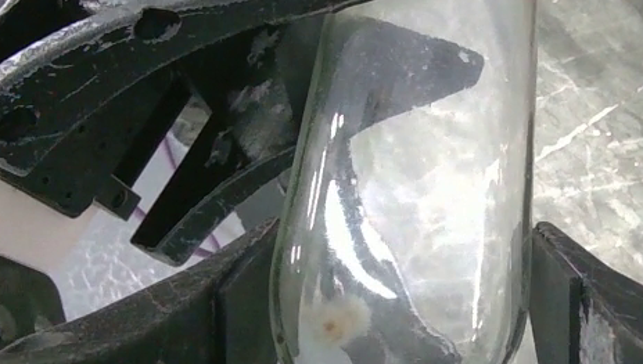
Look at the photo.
**Of the wine bottle at <416, 241> and the spot at <178, 227>, which has the smaller depth?
A) the spot at <178, 227>
B) the wine bottle at <416, 241>**
B

**Of the spot at <57, 44> and the spot at <132, 194>, which has the smaller depth?
A) the spot at <132, 194>
B) the spot at <57, 44>**
B

**Next, the distance between the wine bottle at <416, 241> and the spot at <178, 227>.
A) 20.2 cm
B) 4.4 cm
C) 9.5 cm**
C

**distance camera the spot at <509, 216>
A) 13.0 cm
B) 2.8 cm
C) 6.0 cm
D) 1.3 cm**
A

**What depth does the camera see the spot at <28, 14> at?
A) 13.1 cm
B) 27.5 cm
C) 6.3 cm**
A

**Between the spot at <441, 144> and the spot at <132, 194>, how far is it?
A) 21.7 cm
B) 43.5 cm
C) 87.2 cm
D) 10.8 cm**
D

